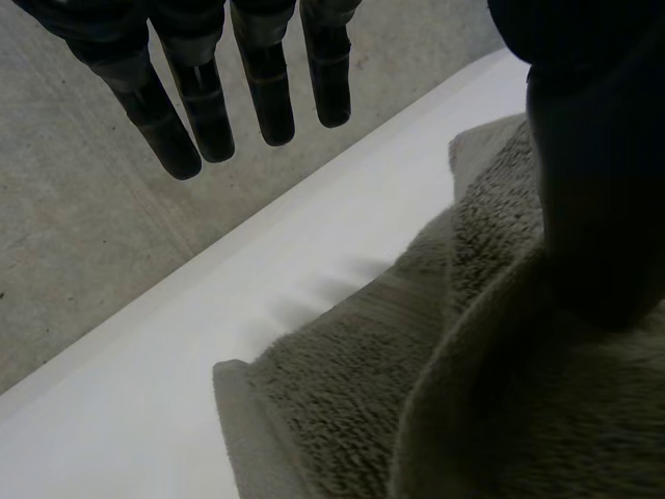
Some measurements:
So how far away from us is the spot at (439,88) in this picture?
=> Close to 72.9 centimetres.
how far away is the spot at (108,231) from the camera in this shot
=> Estimated at 54.8 centimetres.
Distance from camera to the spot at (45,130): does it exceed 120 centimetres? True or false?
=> false
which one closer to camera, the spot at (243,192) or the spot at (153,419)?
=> The spot at (153,419) is closer to the camera.
